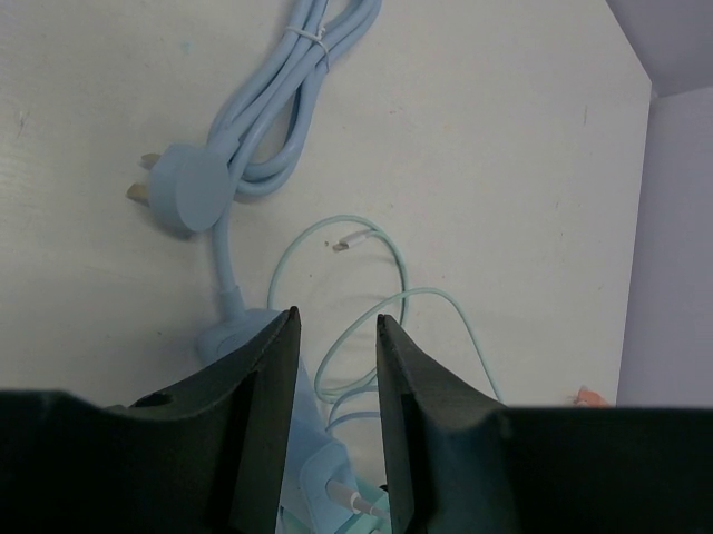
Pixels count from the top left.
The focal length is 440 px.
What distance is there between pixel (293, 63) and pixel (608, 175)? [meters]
0.536 m

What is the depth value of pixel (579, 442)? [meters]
0.032 m

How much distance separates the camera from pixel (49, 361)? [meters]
0.182 m

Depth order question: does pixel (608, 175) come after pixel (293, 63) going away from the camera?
yes

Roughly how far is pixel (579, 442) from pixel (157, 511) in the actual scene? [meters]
0.048 m

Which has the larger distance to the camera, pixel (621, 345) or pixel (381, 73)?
pixel (621, 345)

